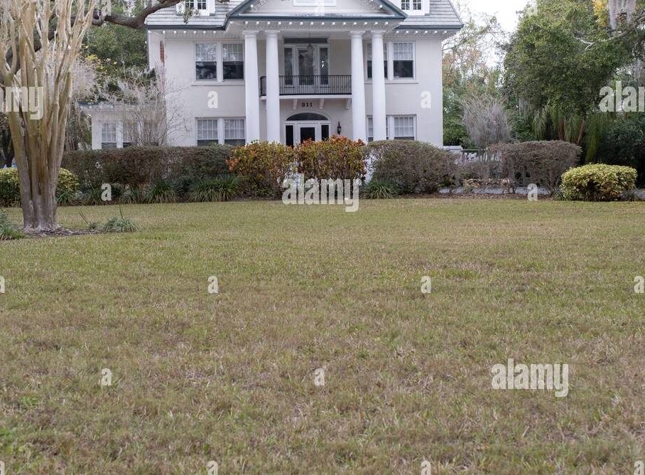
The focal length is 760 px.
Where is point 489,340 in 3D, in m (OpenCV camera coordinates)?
(1.18, 0.72, 5.35)

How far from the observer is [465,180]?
22676mm

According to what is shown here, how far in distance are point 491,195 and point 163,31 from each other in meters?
15.6

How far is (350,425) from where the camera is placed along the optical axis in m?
3.80

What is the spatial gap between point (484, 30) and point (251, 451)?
163 feet

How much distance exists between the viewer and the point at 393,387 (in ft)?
14.4

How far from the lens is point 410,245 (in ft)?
34.3

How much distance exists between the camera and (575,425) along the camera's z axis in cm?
380

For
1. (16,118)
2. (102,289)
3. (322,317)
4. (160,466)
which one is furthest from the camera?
(16,118)

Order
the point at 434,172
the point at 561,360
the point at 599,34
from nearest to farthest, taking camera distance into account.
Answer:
1. the point at 561,360
2. the point at 434,172
3. the point at 599,34

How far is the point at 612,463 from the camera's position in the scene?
335cm

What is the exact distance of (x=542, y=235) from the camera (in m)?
11.6

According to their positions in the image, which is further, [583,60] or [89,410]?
[583,60]

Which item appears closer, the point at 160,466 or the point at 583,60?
the point at 160,466

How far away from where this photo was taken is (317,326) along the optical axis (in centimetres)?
586

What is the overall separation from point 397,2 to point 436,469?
3032 centimetres

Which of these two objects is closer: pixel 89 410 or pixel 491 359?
pixel 89 410

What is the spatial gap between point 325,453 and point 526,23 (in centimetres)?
2853

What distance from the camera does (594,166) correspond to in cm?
1948

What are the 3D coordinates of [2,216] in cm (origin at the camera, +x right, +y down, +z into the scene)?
(-534, -35, 1260)

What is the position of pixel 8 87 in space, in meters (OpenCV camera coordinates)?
(-4.90, -2.33, 11.76)

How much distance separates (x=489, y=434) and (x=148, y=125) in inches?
988

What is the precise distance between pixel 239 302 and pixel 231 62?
25.4m
